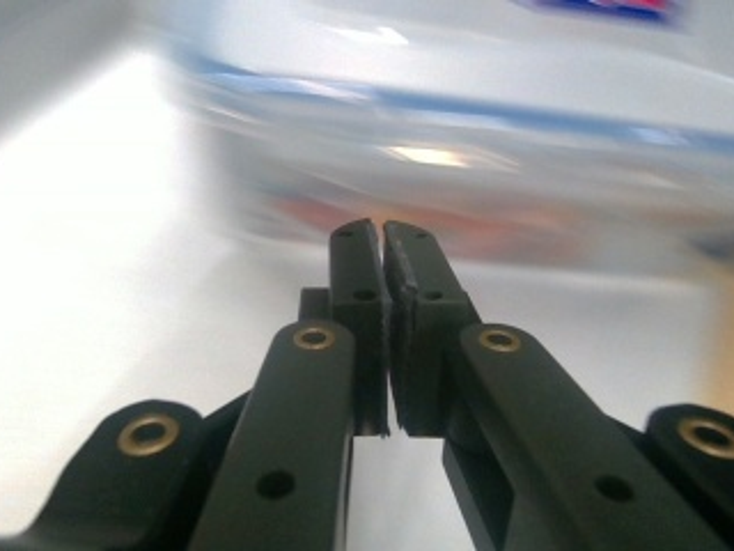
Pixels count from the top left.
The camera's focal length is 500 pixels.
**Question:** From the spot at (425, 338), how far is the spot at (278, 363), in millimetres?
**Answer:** ~26 mm

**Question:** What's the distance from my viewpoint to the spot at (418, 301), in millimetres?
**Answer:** I'd say 83 mm.

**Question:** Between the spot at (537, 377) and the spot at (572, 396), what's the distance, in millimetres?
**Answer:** That's roughly 5 mm.

